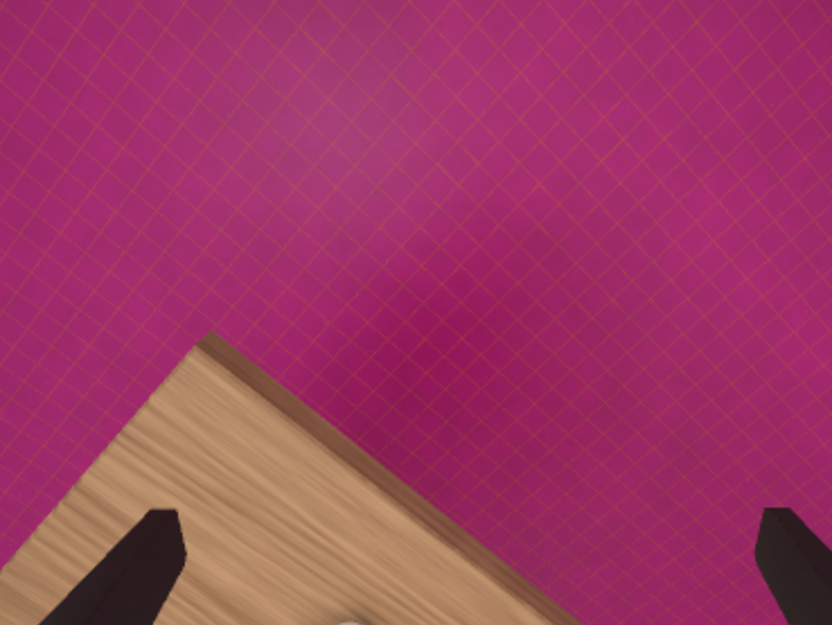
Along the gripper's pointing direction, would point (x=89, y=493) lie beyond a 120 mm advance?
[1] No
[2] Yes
[2] Yes
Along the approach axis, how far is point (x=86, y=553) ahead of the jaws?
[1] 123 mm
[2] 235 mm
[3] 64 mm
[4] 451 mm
[2] 235 mm
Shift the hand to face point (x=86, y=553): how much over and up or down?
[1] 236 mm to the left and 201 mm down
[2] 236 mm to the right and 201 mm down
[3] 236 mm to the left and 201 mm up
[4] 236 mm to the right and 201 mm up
[1] 236 mm to the left and 201 mm down
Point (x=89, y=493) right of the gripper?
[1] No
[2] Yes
[1] No
